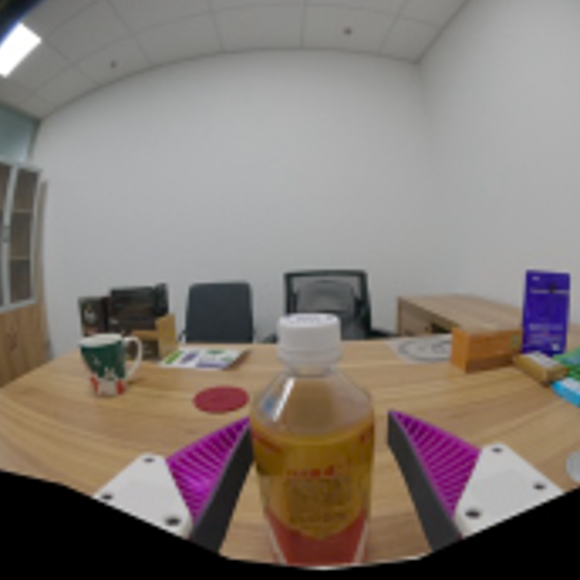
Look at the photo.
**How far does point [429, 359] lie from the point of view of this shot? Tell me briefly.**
0.557 m or so.

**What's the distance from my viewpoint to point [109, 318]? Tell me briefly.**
Around 0.591 m.

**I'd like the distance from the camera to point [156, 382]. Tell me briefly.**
0.483 m from the camera.

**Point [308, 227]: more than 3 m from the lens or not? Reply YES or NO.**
NO

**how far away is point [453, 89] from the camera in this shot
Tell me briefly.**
Around 1.291 m.

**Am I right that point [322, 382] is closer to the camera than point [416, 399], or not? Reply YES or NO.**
YES

